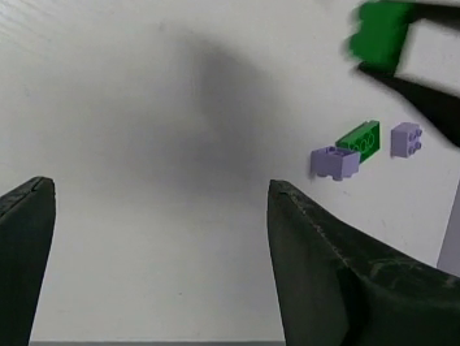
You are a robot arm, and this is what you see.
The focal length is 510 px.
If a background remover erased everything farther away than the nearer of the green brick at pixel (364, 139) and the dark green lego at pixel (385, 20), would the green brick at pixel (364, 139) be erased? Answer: Yes
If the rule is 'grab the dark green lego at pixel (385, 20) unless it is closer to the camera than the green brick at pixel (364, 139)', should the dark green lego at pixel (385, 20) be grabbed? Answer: No
